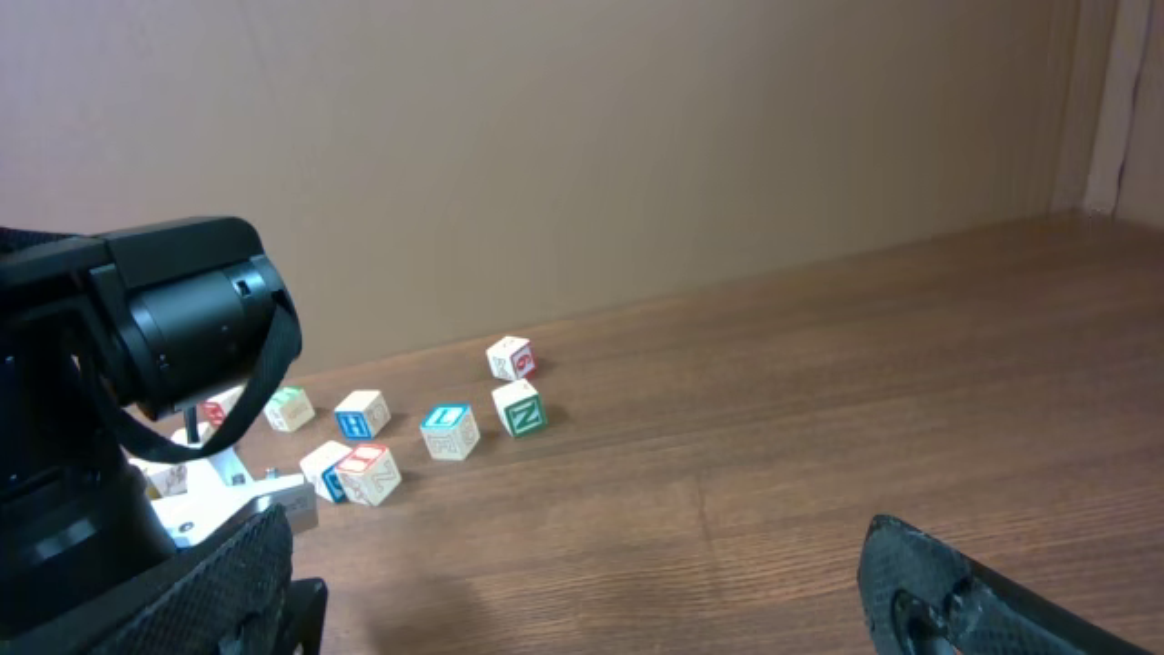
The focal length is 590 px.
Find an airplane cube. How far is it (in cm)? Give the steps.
Position in the image: (450, 430)
Edge pixels: (441, 406), (459, 460)
Size in the image = √((459 − 441)² + (460 − 406)²) = 57 px
True size ≈ 4.3 cm
Depth = focal length × true size / size in the image = 590 × 4.3 / 57 = 44.5 cm
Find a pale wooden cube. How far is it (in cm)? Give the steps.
Position in the image: (370, 473)
Edge pixels: (354, 447), (381, 501)
Size in the image = √((381 − 354)² + (501 − 447)²) = 60 px
True size ≈ 4.4 cm
Depth = focal length × true size / size in the image = 590 × 4.4 / 60 = 43.3 cm
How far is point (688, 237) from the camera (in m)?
0.619
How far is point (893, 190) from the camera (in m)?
0.607
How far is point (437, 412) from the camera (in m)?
0.454
